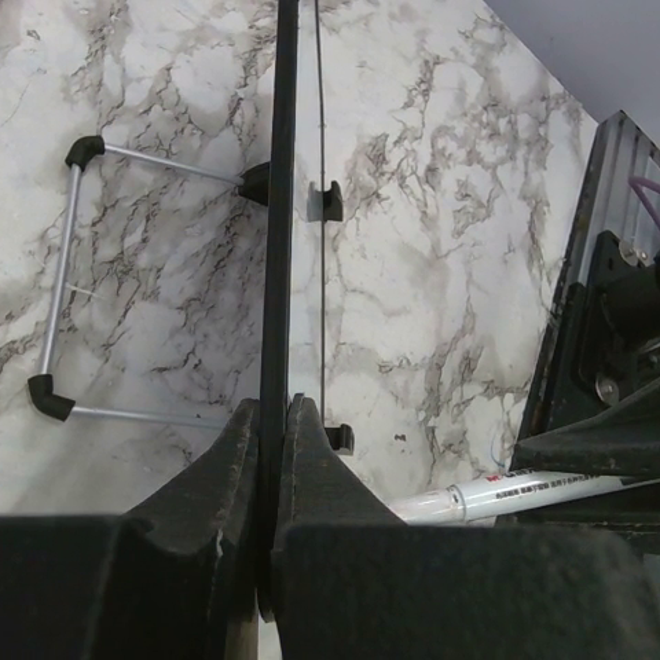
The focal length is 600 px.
How far does the white marker at pixel 491,495 sit to either side of the jaws (mm)? Answer in a sentence.

Measured sideways from the fingers, the position of the white marker at pixel 491,495 is 55 mm right.

